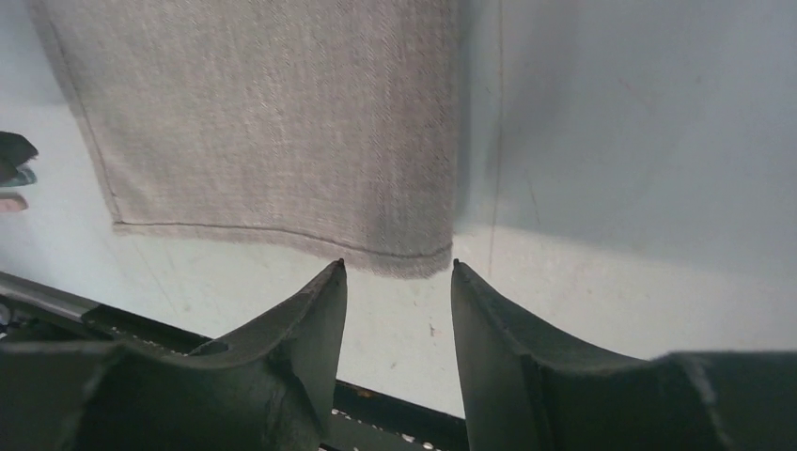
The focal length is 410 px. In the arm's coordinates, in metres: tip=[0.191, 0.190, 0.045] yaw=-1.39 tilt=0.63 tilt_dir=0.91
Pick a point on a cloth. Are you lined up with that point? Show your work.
Cloth: at (264, 108)
Spot straight below the gripper: (432, 233)
Offset right in the image ≈ -0.087 m
Offset up in the image ≈ 0.047 m
Image right, in the arm's axes = (cos(yaw), sin(yaw)) = (cos(-1.39), sin(-1.39)) = (0.180, -0.984)
Image up, in the arm's axes = (-sin(yaw), cos(yaw)) = (0.984, 0.180)
Move = offset right · image right + offset up · image up = -0.087 · (0.180, -0.984) + 0.047 · (0.984, 0.180) = (0.031, 0.094) m
Target = tip + move = (0.191, 0.190) + (0.031, 0.094) = (0.222, 0.284) m
Length of the move = √(0.031² + 0.094²) = 0.099 m
Lined up (within 0.02 m)? 0.099 ≥ 0.02, so no
